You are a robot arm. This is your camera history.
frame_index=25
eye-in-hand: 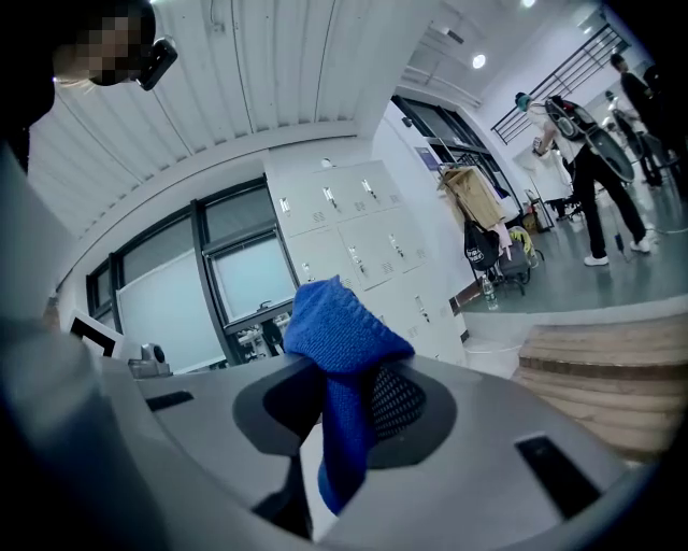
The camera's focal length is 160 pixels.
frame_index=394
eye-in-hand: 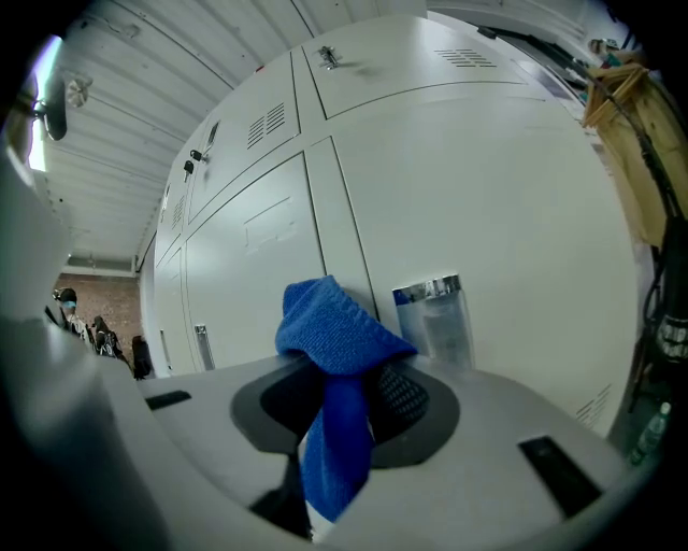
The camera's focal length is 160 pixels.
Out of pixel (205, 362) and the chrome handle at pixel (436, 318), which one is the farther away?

My answer is pixel (205, 362).

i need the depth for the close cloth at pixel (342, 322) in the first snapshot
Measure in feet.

It's 0.3 ft away.

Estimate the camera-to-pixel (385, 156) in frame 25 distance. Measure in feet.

Depth: 6.1 ft.

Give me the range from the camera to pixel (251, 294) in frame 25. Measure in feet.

Depth: 4.9 ft.

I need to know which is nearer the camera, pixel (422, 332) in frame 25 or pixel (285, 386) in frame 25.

Pixel (285, 386) in frame 25, it seems.

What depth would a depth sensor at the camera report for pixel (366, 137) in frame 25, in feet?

6.0 ft.

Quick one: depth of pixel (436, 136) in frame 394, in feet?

Roughly 0.3 ft.

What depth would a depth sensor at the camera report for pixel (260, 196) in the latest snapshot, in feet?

Pixel (260, 196) in the latest snapshot sits about 0.5 ft away.

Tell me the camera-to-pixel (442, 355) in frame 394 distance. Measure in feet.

I'd estimate 0.3 ft.

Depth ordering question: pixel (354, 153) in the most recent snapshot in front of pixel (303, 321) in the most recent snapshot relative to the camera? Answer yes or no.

No.

